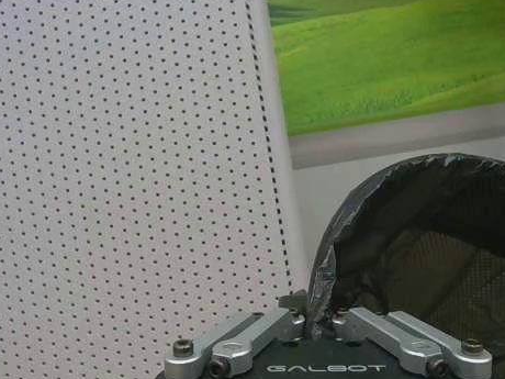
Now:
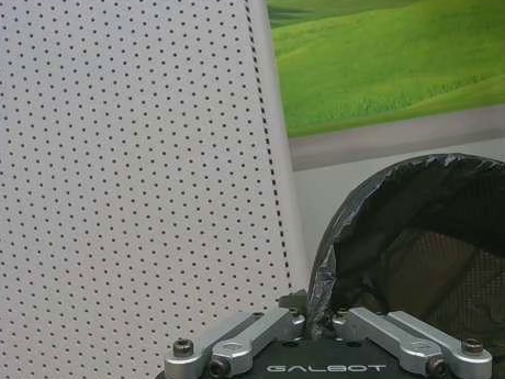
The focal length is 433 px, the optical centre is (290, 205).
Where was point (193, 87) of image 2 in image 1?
[193, 84]
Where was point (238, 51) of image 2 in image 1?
[238, 48]
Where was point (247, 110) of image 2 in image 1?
[247, 107]
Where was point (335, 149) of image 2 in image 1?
[335, 148]
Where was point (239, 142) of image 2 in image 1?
[239, 140]
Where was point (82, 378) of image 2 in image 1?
[82, 376]
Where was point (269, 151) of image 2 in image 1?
[269, 148]
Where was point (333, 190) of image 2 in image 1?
[333, 188]
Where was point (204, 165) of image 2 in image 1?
[204, 162]
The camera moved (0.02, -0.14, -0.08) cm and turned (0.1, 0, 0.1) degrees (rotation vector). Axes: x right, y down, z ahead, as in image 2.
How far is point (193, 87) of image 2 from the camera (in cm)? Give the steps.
Match in image 1: (193, 84)
Lens distortion: small
Corrected for the turn = (193, 84) rotated by (-0.1, 0, -0.1) degrees = (193, 85)
Shift in y = 85 − 87 = -2 px, too small to triangulate
Depth ≈ 58.0 cm
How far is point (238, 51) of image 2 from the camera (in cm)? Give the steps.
Match in image 1: (238, 48)
Lens distortion: small
Corrected for the turn = (238, 48) rotated by (-0.1, 0, -0.1) degrees = (238, 49)
Shift in y = 49 − 51 = -2 px, too small to triangulate
Depth ≈ 57.9 cm
